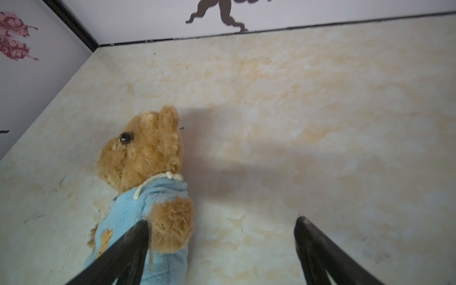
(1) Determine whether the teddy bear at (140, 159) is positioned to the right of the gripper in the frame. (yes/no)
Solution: No
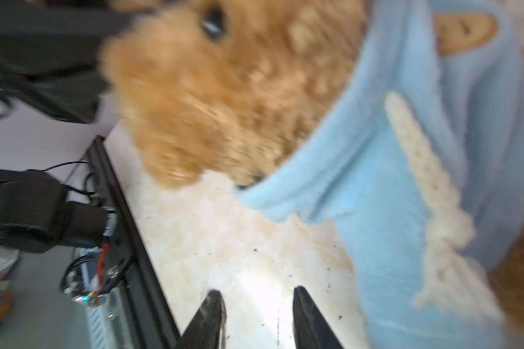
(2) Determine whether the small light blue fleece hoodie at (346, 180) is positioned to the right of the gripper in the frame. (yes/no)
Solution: Yes
